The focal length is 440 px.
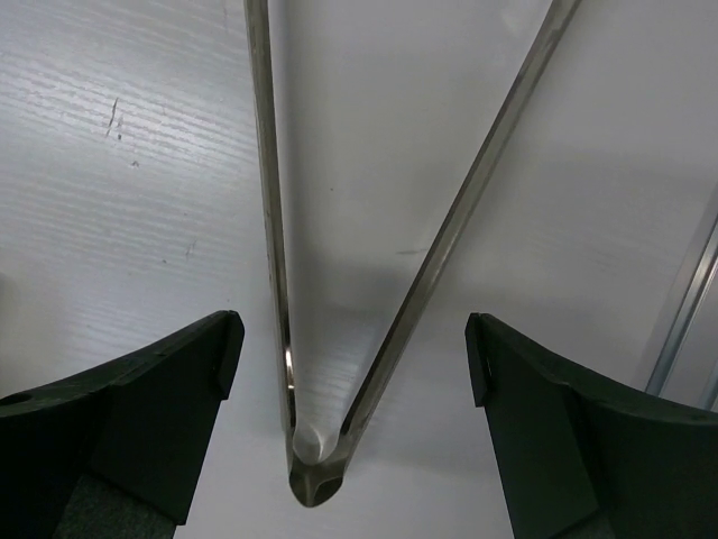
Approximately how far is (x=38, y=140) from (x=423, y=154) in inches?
5.58

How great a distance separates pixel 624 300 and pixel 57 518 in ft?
0.64

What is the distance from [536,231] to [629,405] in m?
0.11

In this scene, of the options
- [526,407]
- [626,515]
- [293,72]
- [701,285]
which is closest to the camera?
[626,515]

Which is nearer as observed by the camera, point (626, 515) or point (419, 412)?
point (626, 515)

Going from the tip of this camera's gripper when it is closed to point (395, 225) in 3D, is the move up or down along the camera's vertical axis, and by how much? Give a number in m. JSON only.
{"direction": "up", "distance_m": 0.035}

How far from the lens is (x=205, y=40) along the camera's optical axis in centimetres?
15.5

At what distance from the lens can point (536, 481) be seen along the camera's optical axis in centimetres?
9.4

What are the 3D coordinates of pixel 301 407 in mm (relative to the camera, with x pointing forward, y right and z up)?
(186, -29, -60)

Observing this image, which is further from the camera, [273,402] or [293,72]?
[273,402]

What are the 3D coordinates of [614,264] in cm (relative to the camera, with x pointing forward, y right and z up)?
(17.9, 10.0, 0.1)

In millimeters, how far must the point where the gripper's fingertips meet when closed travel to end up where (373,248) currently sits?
36

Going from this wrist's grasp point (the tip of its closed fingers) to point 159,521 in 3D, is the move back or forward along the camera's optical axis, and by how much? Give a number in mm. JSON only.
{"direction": "back", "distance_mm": 48}

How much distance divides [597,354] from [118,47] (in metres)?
0.22

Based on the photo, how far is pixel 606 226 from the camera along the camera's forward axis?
0.575 ft

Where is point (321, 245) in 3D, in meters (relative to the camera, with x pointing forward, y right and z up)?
(0.172, -0.019, 0.008)

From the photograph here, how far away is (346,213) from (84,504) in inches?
4.72

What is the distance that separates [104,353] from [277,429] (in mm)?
77

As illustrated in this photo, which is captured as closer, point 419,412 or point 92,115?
point 92,115

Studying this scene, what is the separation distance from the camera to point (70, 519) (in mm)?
74

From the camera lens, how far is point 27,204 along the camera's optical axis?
16.4 centimetres

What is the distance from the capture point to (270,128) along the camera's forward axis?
16.2cm

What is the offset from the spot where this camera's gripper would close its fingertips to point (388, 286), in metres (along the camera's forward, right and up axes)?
(0.028, 0.014, 0.011)

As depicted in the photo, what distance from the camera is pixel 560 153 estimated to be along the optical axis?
0.17 meters

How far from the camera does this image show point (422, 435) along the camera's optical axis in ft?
0.63

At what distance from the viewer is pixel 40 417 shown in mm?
65

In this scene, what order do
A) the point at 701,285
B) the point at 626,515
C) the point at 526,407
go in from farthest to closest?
1. the point at 701,285
2. the point at 526,407
3. the point at 626,515
